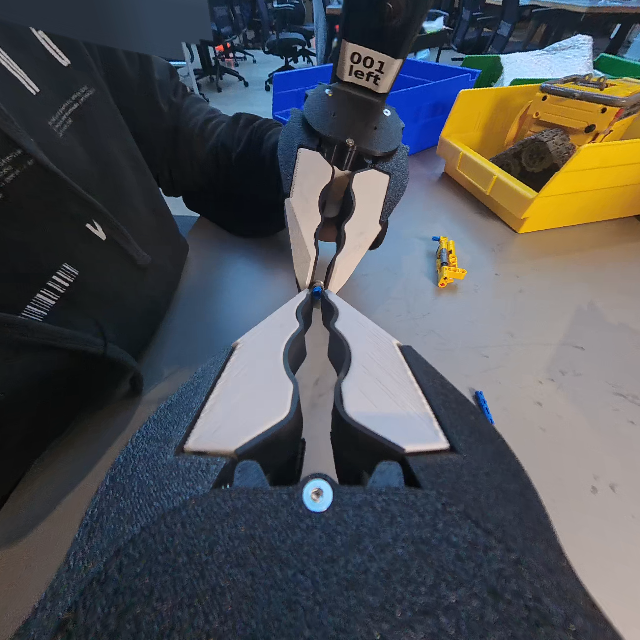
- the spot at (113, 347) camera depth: 189 millimetres
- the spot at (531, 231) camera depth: 339 millimetres
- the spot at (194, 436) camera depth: 66 millimetres
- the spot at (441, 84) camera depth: 414 millimetres
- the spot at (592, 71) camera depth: 461 millimetres
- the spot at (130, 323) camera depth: 223 millimetres
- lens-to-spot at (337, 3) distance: 2153 millimetres
